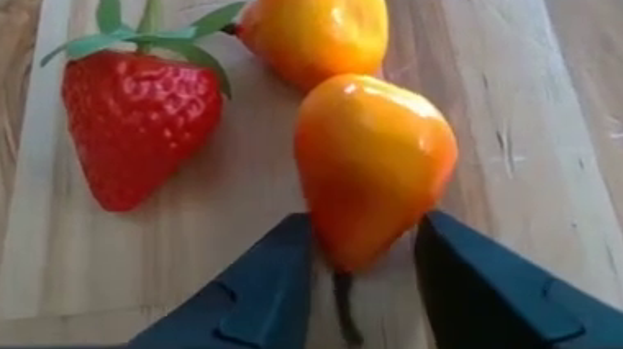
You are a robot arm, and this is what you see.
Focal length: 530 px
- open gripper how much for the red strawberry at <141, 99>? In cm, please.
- 2.9 centimeters
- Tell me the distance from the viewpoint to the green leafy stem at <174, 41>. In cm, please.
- 10.6 centimeters
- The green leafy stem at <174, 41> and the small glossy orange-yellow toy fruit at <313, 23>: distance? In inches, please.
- 1.1 inches
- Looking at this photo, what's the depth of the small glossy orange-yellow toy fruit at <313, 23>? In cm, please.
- 10.0 centimeters
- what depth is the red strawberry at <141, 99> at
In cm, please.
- 9.8 centimeters
